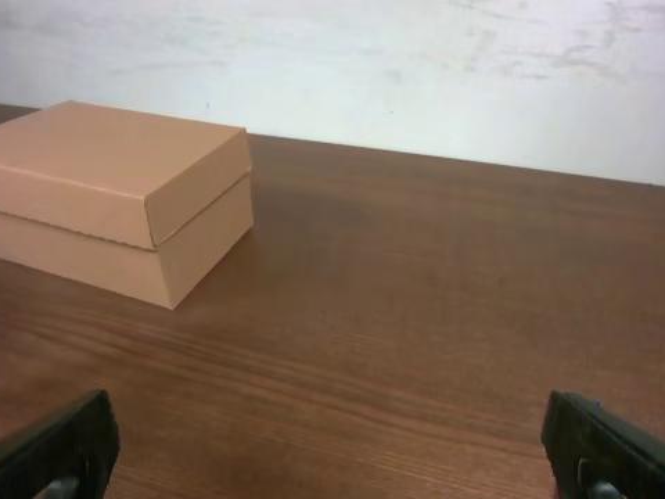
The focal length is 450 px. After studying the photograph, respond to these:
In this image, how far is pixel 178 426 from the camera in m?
0.27

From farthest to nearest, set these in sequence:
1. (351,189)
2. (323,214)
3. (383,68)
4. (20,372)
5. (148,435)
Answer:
(383,68), (351,189), (323,214), (20,372), (148,435)

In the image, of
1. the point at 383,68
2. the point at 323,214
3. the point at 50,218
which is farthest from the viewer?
the point at 383,68

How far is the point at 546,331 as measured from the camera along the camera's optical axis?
1.127 feet

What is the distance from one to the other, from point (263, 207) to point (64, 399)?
0.26 metres

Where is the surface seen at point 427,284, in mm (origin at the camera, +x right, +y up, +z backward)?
(81, -30, -386)

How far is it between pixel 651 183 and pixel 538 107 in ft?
0.58

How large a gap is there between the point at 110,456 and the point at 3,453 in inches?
1.19

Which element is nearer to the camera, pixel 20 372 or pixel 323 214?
pixel 20 372

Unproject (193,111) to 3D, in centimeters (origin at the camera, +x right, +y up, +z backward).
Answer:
(-20.4, 20.2, -65.7)

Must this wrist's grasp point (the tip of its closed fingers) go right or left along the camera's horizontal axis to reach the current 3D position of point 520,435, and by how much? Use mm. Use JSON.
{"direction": "right", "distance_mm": 114}

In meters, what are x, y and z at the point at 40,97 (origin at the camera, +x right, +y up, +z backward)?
(-0.463, 0.241, -0.708)

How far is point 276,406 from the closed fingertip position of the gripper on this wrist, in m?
0.20

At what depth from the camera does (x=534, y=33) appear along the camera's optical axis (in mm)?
498

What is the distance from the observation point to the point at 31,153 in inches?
13.24

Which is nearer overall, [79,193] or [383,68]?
[79,193]

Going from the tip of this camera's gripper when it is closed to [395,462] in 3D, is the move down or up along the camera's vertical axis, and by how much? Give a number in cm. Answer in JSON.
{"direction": "down", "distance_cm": 8.7}

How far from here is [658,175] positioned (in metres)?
0.55

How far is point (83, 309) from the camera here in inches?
13.71

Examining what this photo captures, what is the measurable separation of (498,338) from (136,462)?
0.26m

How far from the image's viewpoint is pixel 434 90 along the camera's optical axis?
0.56m

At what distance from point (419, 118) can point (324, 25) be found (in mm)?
164

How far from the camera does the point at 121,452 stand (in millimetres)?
256

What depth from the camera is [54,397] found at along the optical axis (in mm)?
284

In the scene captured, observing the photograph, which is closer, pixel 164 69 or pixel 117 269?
pixel 117 269

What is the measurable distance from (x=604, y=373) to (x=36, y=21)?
0.81 meters

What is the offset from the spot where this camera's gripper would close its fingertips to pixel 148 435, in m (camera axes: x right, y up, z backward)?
(-0.108, -0.075, -0.169)
